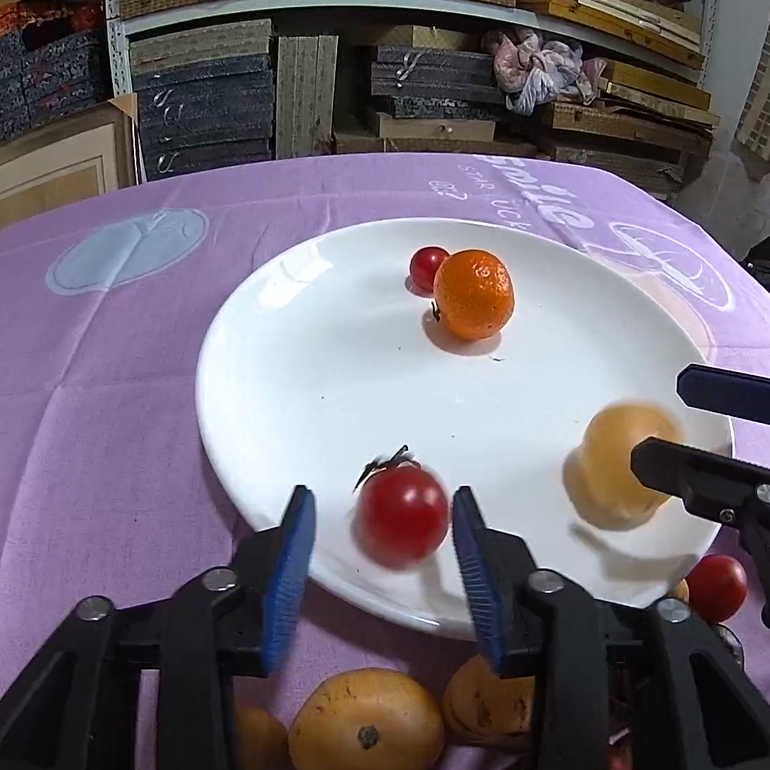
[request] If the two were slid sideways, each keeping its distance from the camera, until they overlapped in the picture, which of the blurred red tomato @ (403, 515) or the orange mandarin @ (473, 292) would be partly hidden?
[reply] The orange mandarin.
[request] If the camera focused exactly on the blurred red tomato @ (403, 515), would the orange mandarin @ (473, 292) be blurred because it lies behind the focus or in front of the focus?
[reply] Behind the focus.
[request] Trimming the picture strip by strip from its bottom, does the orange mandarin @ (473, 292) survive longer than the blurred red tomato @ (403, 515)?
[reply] Yes.
